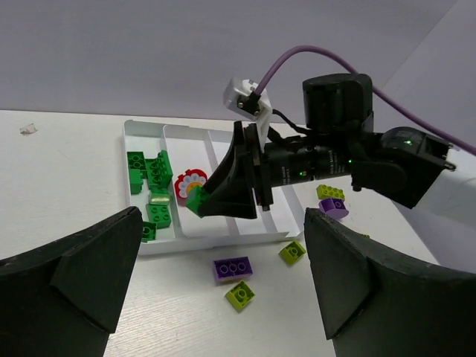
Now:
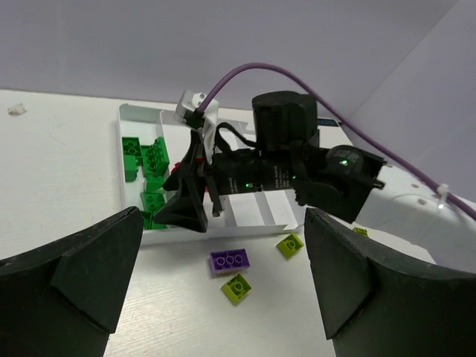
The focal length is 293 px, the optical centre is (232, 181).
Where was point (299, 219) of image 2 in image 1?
[301, 225]
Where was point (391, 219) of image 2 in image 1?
moved
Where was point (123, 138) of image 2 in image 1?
[128, 153]
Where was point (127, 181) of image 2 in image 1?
[132, 193]
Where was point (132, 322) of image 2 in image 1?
[139, 330]
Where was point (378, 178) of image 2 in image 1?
moved
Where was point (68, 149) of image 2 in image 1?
[76, 165]
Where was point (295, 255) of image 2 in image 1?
[297, 262]
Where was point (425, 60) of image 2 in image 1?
[420, 67]
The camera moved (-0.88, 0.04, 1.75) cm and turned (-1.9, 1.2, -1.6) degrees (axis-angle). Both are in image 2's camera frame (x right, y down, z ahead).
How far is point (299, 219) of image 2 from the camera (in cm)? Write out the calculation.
Match in image 1: (301, 225)
Lens distortion: small
Without the rotation = (301, 225) rotated by (1.9, -1.2, 1.6) degrees = (293, 217)
Disparity in x = 293 − 299 = -6 px, too small to triangulate
Depth by eye ≈ 57.7 cm
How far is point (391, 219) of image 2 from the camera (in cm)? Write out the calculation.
Match in image 1: it moved, so can't triangulate
Depth by eye ≈ 30.0 cm
